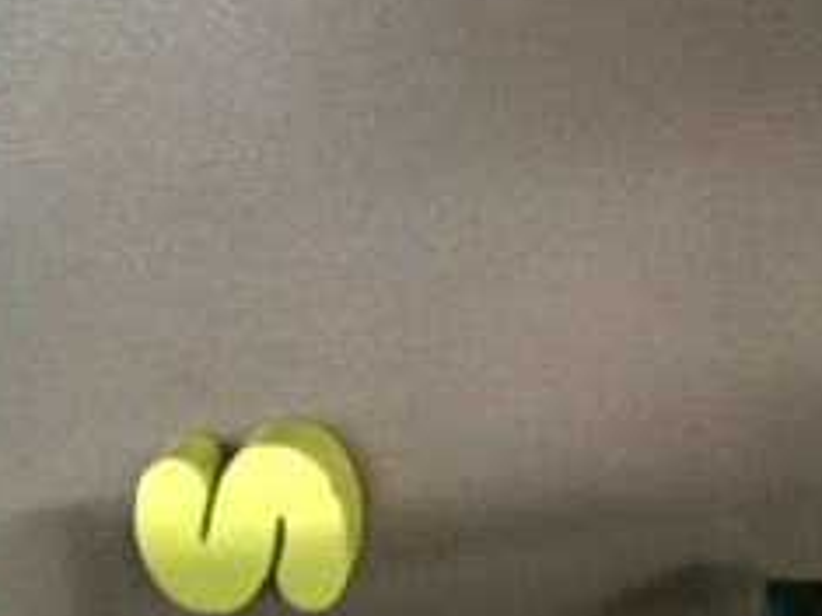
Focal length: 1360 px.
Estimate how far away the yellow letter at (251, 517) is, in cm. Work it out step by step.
Physical size ≈ 2.6 cm
Opposite edges: (134, 522), (361, 513)
Apparent size = √((361 - 134)² + (522 - 513)²) = 227 px
Distance = focal length · physical size / apparent size = 1360 · 2.6 / 227 = 15.6 cm
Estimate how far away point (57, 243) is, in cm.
15.7
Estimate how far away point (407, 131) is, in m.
0.151
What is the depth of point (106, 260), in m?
0.157
